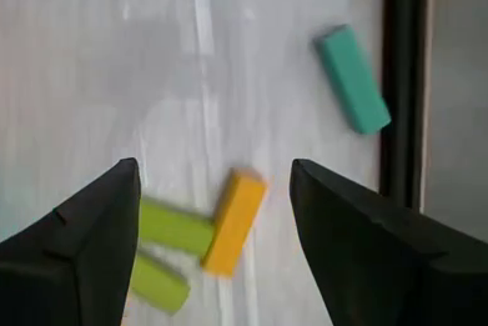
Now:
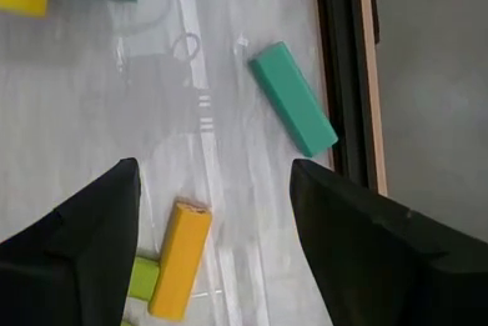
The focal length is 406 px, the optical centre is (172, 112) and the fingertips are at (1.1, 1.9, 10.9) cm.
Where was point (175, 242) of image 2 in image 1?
[231, 206]
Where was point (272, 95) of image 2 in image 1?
[334, 75]
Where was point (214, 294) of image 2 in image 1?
[260, 255]
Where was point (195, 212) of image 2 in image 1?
[251, 180]
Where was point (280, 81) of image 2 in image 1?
[343, 63]
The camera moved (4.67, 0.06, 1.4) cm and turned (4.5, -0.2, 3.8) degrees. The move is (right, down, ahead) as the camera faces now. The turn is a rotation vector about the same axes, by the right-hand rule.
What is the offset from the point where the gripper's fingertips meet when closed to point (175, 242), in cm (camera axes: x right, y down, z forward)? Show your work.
In image 1: (231, 206)
Lens distortion: small
Without the rotation = (231, 206) rotated by (-4.5, 0.2, -3.8) degrees = (241, 236)
Shift in x = 241 − 175 = 66 px
Pixels from centre = 241 − 172 = 69 px
Depth = (focal length × move right − pixels from centre × move ahead) ÷ shift = (406 × 4.67 − 69 × 1.4) ÷ 66 = (1896.02 − 96.6) ÷ 66 = 1799.42 ÷ 66 = 27.3 cm
Right of the camera = (x − centre x) × depth ÷ focal length = (175 − 172) × 27.3 ÷ 406 = 0.2 cm
Down from the camera = (y − centre y) × depth ÷ focal length = (242 − 112) × 27.3 ÷ 406 = 8.7 cm
From the fingertips = (right, down, depth) − fingertips = (0.2, 8.7, 27.3) − (1.1, 1.9, 10.9) = (-0.9, 6.8, 16.4) cm
Between the fingers? no
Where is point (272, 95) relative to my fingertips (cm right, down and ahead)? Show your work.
In image 1: (334, 75)
Lens distortion: small
Without the rotation = (334, 75) rotated by (-4.5, 0.2, -3.8) degrees = (333, 96)
Shift in x = 333 − 272 = 61 px
Pixels from centre = 333 − 172 = 161 px
Depth = (focal length × move right − pixels from centre × move ahead) ÷ shift = (406 × 4.67 − 161 × 1.4) ÷ 61 = (1896.02 − 225.4) ÷ 61 = 1670.62 ÷ 61 = 27.4 cm
Right of the camera = (x − centre x) × depth ÷ focal length = (272 − 172) × 27.4 ÷ 406 = 6.7 cm
Down from the camera = (y − centre y) × depth ÷ focal length = (95 − 112) × 27.4 ÷ 406 = -1.1 cm
From the fingertips = (right, down, depth) − fingertips = (6.7, -1.1, 27.4) − (1.1, 1.9, 10.9) = (5.6, -3.0, 16.5) cm
Between the fingers? no
